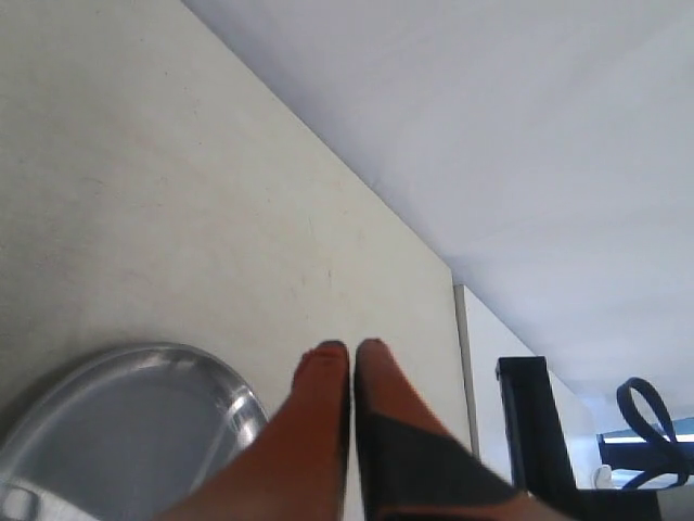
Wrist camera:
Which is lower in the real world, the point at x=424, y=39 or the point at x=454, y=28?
the point at x=424, y=39
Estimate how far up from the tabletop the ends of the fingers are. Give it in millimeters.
~252mm
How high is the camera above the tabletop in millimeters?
~311mm
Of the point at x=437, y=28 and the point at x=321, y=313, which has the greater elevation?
the point at x=437, y=28
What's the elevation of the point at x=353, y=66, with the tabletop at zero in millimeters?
~86mm
